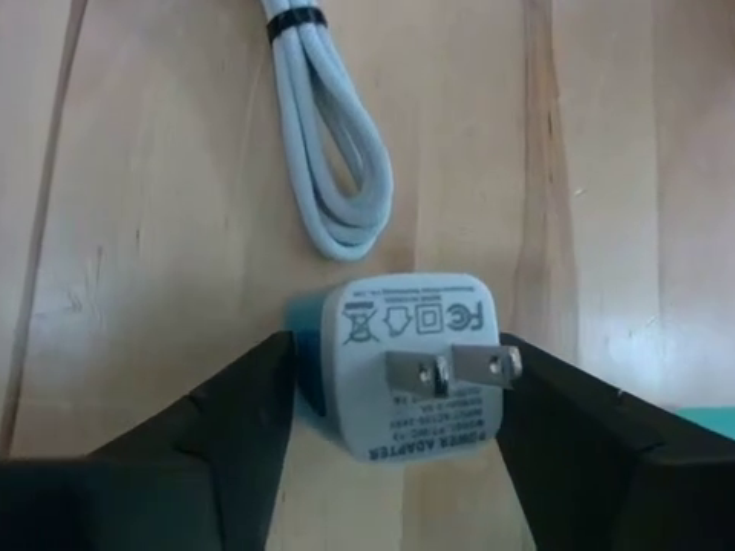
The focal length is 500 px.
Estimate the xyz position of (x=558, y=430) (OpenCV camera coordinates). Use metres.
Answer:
(0.030, 0.024, 0.079)

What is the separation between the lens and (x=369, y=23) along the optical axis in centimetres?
13.3

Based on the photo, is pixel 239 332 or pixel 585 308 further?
pixel 585 308

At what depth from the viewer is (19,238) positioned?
3.89 inches

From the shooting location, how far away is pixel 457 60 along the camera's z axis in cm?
14.2

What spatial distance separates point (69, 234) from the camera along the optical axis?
0.10m

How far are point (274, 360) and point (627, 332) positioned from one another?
11.6cm

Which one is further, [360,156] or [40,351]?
[360,156]

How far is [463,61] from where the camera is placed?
14.3 centimetres

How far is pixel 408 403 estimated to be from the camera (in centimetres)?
8.5

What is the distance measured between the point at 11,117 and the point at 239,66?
50mm

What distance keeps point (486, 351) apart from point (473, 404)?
0.01 meters

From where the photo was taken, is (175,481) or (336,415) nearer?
(175,481)

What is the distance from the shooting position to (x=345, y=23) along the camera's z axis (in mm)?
130

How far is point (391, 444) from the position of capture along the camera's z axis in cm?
8.5

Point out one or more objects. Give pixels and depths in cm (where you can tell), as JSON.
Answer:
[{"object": "coiled white cable", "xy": [329, 153]}, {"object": "small white plug adapter", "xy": [409, 360], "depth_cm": 8.1}]

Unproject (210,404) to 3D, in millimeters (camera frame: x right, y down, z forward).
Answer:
(-22, 18, 70)

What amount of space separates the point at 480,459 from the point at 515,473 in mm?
39
